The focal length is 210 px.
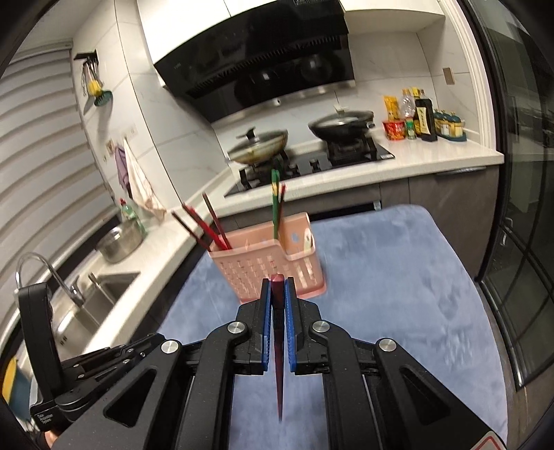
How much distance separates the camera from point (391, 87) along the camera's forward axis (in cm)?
90.9

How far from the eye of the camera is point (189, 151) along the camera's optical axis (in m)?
0.997

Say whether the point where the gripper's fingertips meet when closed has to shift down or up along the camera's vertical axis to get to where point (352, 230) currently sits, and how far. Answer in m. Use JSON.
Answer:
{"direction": "up", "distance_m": 0.043}

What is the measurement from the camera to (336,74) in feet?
2.869

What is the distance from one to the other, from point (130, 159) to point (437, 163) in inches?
50.55

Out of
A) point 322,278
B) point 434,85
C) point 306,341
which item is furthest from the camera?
point 434,85

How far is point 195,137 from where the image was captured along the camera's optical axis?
1062 millimetres

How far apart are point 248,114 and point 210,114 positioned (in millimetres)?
229

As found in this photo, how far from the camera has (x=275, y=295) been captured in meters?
0.115

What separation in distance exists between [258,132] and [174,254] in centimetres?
93.6

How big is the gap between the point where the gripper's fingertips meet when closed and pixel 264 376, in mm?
256

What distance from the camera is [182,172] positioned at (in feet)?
3.054

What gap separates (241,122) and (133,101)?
0.700m

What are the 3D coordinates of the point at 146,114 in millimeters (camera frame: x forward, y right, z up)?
(705, -579, 520)

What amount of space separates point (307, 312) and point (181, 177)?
1002 millimetres

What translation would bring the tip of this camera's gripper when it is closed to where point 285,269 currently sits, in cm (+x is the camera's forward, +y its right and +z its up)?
(24.3, 1.0, -2.8)

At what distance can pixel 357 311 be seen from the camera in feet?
1.116

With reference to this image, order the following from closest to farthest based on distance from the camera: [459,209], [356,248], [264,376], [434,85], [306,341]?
[306,341]
[264,376]
[356,248]
[459,209]
[434,85]

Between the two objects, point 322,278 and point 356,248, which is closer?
point 322,278

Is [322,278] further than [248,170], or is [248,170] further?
[248,170]

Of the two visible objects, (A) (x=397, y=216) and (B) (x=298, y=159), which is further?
(B) (x=298, y=159)

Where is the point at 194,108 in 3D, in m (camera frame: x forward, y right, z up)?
(1.055, -0.500, 0.744)

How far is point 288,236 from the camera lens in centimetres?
40.7

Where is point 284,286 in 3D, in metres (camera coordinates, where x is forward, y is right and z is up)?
(0.116, 0.003, -0.030)

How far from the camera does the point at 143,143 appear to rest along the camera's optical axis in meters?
0.757

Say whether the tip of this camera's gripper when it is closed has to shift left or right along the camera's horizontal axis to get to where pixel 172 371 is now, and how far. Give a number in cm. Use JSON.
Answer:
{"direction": "left", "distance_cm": 3.6}

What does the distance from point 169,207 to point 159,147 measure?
287 mm
